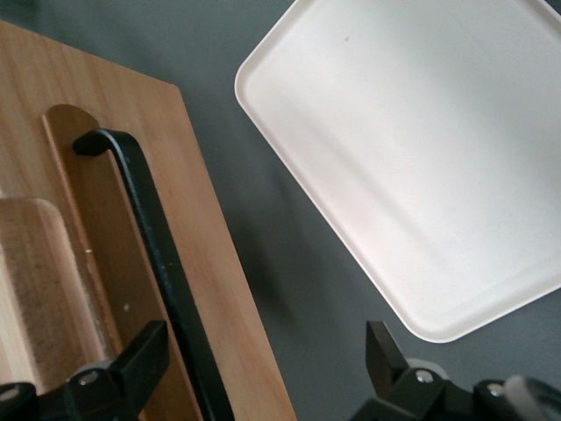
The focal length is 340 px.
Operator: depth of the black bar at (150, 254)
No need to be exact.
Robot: About 0.14 meters
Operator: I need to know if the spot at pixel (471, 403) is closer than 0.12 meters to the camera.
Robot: Yes
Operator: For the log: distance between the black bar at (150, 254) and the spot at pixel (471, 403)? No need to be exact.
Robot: About 0.12 meters
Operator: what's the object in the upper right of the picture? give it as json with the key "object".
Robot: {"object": "white tray"}
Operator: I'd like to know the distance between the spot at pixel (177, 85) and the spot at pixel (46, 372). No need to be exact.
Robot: About 0.40 meters
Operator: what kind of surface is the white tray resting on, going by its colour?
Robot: a dark grey surface
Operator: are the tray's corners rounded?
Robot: yes, its corners are rounded.
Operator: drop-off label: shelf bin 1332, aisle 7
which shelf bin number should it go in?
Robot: bin 1332
